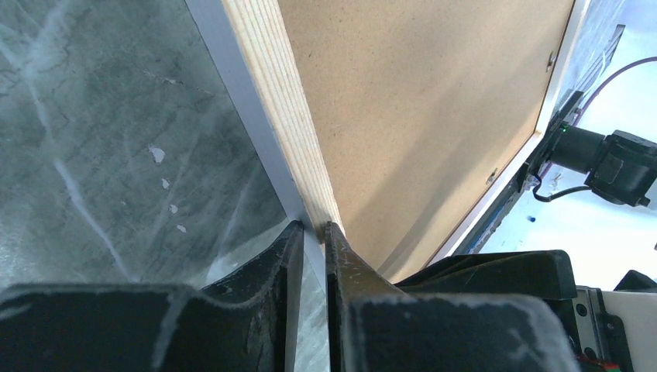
<question>Tell me how far into the scene the surface at (366, 80) sits, measured from the camera.</question>
<answer>~5.5 inches</answer>
<question>Now find how far the surface at (366, 80) is from the surface at (98, 255).</question>
<answer>~4.5 inches</answer>
<question>How far back from the lens is the surface at (299, 115)?</question>
<answer>~4.3 inches</answer>
<question>The surface at (108, 223) — depth?</question>
<answer>~3.9 inches</answer>
<question>distance the surface at (296, 98) and the surface at (140, 265)</question>
<answer>~3.0 inches</answer>
<question>Is the surface at (140, 265) farther from the camera than the surface at (510, 76), or is it the other way around?</question>
<answer>The surface at (510, 76)</answer>
<question>What's the depth to the surface at (296, 98)?</question>
<answer>~4.1 inches</answer>
